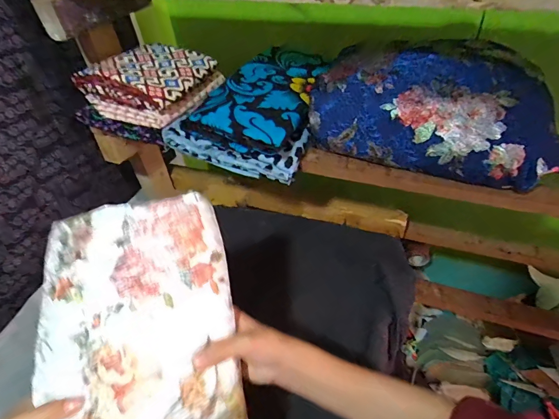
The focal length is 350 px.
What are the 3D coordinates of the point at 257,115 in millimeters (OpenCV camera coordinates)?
(-30, -129, 479)

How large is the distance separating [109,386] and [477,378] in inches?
26.44

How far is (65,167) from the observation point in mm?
676

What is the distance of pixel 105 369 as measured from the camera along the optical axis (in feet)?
1.035

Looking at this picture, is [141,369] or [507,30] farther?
[507,30]

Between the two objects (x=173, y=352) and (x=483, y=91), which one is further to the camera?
(x=483, y=91)

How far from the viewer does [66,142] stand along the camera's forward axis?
26.33 inches

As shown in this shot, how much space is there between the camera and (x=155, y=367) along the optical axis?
0.317 meters

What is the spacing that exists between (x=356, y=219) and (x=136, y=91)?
45.6 cm

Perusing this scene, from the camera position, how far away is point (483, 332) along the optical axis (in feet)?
2.354

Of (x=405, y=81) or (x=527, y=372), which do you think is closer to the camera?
(x=405, y=81)

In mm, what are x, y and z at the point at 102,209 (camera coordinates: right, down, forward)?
(-175, 0, 350)

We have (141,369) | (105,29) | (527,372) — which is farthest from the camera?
(527,372)

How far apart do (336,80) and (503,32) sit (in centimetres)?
29.8

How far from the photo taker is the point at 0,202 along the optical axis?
1.896 feet

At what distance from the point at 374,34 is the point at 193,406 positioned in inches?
27.04

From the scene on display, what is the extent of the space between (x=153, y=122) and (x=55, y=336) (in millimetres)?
323

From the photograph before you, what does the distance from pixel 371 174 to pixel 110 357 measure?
36.8 cm

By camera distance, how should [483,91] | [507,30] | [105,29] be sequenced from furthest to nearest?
[105,29], [507,30], [483,91]

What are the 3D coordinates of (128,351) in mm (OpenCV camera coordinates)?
(-135, 127, 318)

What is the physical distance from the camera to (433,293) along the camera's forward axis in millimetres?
593

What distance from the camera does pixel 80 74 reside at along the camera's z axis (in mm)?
537

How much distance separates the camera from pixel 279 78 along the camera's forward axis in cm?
54.9
